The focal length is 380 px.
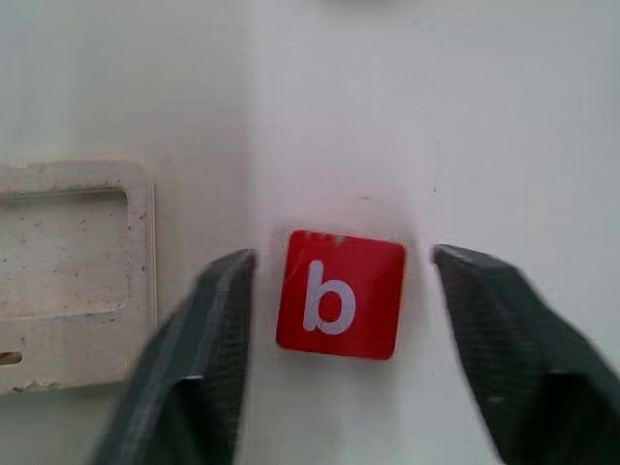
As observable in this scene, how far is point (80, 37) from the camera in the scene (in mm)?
111

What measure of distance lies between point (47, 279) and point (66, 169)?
30 millimetres

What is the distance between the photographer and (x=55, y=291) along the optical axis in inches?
3.95

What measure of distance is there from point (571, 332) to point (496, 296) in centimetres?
1.3

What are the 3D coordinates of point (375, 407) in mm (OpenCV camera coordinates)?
(19, 48, 104)

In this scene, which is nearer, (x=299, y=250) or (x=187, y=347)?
(x=187, y=347)

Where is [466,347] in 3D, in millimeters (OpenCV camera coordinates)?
(36, 26, 85)

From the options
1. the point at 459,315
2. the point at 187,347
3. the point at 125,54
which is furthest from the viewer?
the point at 125,54

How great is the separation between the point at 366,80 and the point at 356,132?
0.017m

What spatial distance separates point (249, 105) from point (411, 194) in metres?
0.055

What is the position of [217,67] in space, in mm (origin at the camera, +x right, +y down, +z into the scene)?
(-26, -49, 114)

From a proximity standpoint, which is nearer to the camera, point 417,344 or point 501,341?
point 501,341

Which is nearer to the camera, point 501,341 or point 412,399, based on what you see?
point 501,341

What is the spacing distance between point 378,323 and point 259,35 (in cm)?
9.2

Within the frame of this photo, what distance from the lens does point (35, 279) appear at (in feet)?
0.328

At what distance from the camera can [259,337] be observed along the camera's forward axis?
10.3 centimetres

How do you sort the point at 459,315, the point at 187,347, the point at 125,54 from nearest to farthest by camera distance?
the point at 187,347, the point at 459,315, the point at 125,54

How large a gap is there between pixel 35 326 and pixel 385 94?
0.116 m

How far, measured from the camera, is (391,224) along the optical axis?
0.112 meters

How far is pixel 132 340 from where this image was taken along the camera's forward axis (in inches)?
3.77

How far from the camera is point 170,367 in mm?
62

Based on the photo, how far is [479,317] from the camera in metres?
0.076

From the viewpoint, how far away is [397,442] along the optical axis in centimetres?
10.3
